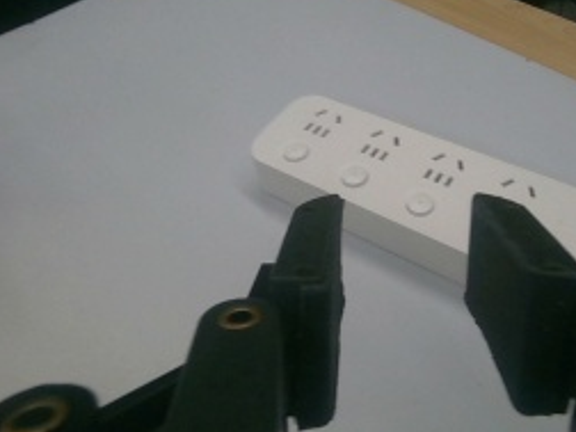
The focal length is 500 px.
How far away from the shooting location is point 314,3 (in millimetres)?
456

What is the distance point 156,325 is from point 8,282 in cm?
10.3

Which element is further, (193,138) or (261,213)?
(193,138)

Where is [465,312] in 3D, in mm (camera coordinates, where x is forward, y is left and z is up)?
(249, -92, -50)

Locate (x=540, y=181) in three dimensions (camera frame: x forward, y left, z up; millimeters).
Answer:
(251, -135, 18)

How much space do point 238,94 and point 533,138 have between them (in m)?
0.220

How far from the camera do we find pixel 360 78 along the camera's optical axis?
0.379 m

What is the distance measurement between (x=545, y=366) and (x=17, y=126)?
1.403 ft

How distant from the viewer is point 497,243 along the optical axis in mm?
84

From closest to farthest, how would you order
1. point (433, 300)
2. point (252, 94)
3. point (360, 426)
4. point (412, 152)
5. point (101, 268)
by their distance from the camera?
point (360, 426)
point (433, 300)
point (412, 152)
point (101, 268)
point (252, 94)

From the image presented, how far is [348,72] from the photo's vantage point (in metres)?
0.387

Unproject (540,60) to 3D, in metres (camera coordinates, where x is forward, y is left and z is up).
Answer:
(0.385, -0.209, 0.129)

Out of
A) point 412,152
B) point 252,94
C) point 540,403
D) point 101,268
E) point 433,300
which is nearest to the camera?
point 540,403

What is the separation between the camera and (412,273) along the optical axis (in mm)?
268

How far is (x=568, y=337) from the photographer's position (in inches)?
2.80

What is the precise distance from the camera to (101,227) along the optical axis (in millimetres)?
330

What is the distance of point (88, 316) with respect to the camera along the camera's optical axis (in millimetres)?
291

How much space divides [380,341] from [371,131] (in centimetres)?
12.4

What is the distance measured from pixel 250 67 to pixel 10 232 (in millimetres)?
209

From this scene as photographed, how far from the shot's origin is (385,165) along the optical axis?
27.8cm

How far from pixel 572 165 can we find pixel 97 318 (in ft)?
0.970

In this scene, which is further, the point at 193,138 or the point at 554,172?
the point at 193,138

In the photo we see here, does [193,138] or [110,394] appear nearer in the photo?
[110,394]
